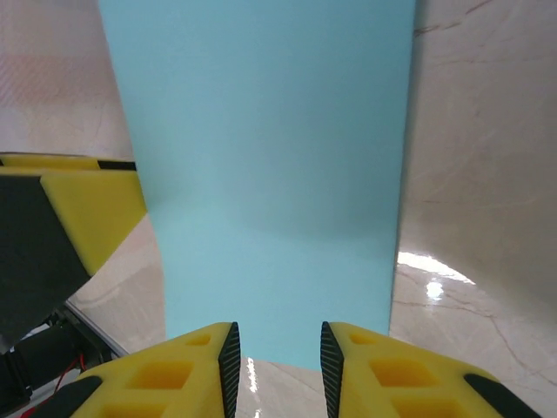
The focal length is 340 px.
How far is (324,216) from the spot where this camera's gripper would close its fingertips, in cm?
5.4

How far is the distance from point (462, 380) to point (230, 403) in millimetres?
52

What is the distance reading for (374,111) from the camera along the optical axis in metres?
0.108

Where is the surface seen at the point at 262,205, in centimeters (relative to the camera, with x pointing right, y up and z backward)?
(-0.5, 0.2, -15.2)

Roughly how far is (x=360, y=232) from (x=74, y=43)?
23.8 cm

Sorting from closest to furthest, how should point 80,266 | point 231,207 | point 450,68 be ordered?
point 450,68 → point 80,266 → point 231,207

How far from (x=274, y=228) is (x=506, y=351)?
0.092 meters

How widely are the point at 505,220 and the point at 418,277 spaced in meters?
0.033

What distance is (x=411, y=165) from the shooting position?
10.5 cm

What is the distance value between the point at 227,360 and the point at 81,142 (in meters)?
0.261

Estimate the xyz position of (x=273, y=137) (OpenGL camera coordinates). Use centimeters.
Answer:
(0.0, 2.9, -13.7)

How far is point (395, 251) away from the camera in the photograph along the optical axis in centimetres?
11.6

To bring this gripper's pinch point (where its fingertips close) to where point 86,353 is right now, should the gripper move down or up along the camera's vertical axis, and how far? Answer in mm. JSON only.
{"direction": "down", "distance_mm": 143}

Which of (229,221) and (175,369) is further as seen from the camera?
(229,221)

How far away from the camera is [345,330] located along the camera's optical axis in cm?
8.2

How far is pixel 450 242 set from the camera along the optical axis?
0.339 ft

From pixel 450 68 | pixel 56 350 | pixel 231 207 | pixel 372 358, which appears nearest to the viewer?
pixel 372 358

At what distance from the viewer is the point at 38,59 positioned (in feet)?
0.947

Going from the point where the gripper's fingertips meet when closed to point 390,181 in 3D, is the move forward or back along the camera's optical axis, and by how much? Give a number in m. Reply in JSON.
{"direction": "forward", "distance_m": 0.018}

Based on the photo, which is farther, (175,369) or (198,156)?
(198,156)

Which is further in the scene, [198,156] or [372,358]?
[198,156]

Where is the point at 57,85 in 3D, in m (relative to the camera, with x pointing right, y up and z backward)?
(-0.178, 0.102, -0.277)

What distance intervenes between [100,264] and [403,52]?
0.384ft

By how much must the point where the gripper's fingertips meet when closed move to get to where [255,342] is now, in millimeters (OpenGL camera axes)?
(-12, -38, -94)

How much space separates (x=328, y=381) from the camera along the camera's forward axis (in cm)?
8.2

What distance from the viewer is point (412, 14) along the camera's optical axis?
0.093 meters

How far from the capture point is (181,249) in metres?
0.208
